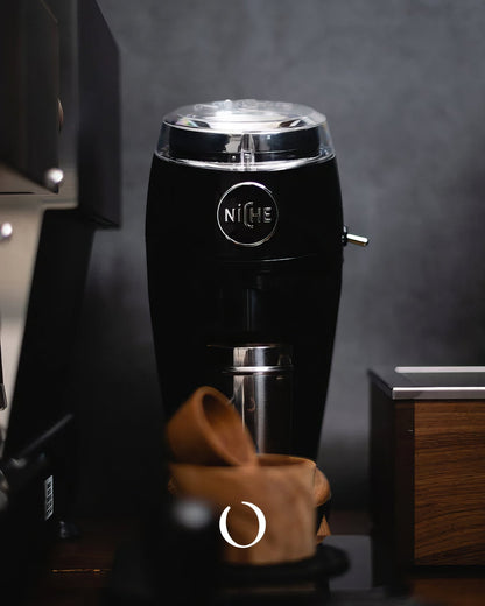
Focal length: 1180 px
### the niche logo badge @ 247,213 how wide
Measure in mm.
40 mm

### Judging by the image, how wide do you think the black coffee grinder @ 247,247 is, in mm?
141 mm

### How far is it from the stainless steel dosing cup @ 258,389 over to the black coffee grinder @ 247,247, in mm?
91 mm

